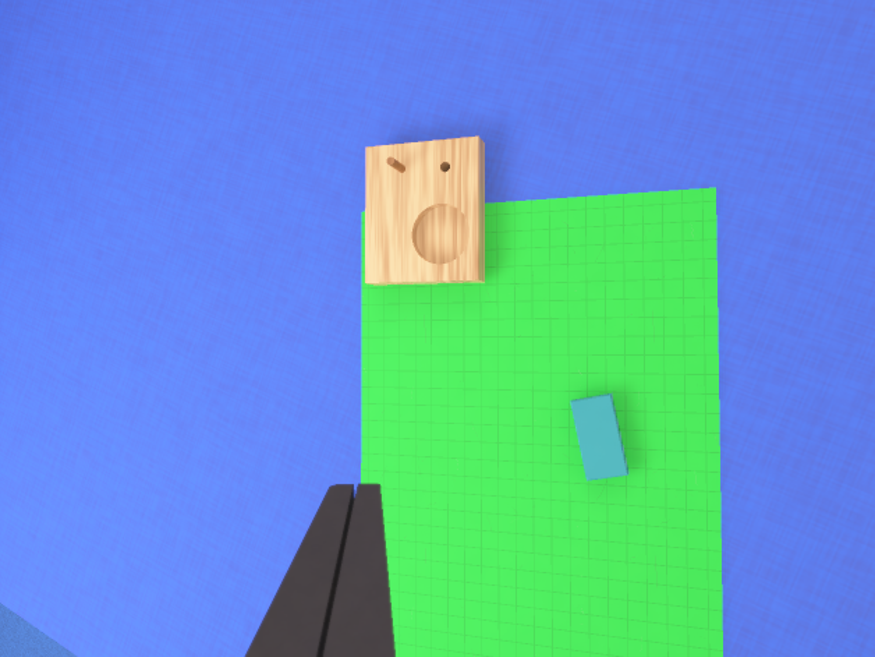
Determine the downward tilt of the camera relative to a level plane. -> 71 degrees
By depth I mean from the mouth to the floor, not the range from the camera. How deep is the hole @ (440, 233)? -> 0.4 inches
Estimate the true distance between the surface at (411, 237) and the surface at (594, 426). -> 7.2 inches
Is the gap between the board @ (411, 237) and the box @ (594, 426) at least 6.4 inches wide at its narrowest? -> No
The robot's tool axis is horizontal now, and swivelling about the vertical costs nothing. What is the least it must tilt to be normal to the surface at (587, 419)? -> 90 degrees
